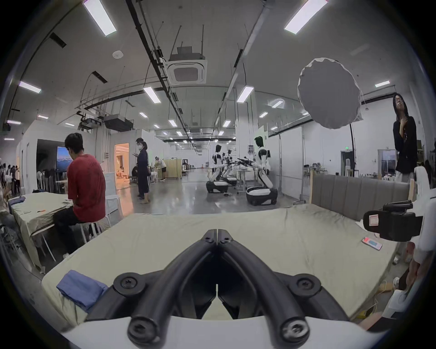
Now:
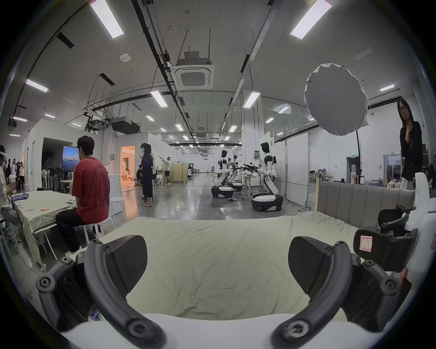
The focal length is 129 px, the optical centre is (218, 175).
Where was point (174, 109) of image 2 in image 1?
[168, 105]
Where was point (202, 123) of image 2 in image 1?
[196, 118]
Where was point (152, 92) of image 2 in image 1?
[145, 88]
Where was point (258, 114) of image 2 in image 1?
[252, 109]
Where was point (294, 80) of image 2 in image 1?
[288, 74]
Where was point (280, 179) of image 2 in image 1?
[274, 173]
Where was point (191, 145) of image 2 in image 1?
[185, 141]
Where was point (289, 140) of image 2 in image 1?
[283, 134]
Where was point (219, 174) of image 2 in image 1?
[213, 169]
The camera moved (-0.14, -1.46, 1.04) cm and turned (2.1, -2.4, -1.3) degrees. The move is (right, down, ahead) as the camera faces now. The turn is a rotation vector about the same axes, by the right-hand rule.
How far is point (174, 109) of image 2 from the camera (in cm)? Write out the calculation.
Same point in image 1: (168, 105)
Lens distortion: too large to triangulate
Estimated depth ~ 750.7 cm
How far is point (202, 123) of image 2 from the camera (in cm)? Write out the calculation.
Same point in image 1: (196, 118)
Lens distortion: small
Corrected for the turn = (196, 118) rotated by (-2.1, 2.4, 1.3) degrees = (203, 123)
Shift in x = 203 - 202 = 1 px, too small to triangulate
Estimated depth ~ 898.1 cm
